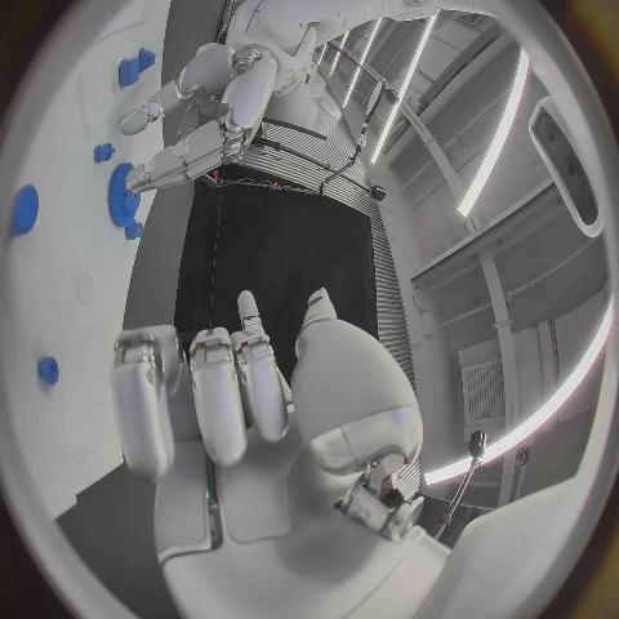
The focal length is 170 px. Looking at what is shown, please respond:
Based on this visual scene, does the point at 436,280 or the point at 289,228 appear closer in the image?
the point at 289,228

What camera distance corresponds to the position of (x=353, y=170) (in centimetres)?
186.3

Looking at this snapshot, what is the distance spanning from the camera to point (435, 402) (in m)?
1.65

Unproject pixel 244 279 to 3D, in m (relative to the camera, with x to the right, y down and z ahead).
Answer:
(-0.314, -0.126, 0.884)

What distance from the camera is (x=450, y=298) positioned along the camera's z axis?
5.978ft

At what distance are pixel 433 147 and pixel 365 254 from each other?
1816mm

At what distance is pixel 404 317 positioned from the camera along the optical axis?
1.63 m

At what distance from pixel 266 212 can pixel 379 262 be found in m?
1.17

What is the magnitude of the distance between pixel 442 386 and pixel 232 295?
258.2 centimetres

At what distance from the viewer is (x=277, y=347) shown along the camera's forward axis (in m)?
0.90

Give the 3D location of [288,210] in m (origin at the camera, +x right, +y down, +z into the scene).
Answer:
(-0.102, -0.511, 1.063)

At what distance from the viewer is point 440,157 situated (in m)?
1.48

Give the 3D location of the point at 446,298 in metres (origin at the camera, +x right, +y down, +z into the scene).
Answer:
(1.916, -0.111, 1.871)

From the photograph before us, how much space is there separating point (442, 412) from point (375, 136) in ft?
11.60

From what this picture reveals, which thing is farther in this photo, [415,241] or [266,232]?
[415,241]

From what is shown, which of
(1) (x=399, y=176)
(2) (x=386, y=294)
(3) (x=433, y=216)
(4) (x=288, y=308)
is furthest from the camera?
(1) (x=399, y=176)

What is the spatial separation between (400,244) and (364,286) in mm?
1146

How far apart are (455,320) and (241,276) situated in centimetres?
253.4

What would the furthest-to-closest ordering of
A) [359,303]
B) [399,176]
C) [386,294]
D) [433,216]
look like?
1. [399,176]
2. [433,216]
3. [386,294]
4. [359,303]

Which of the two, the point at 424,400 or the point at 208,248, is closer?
the point at 208,248

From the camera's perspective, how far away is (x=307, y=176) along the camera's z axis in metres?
1.16

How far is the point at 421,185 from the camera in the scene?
209.1 cm

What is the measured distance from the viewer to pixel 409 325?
5.465 ft
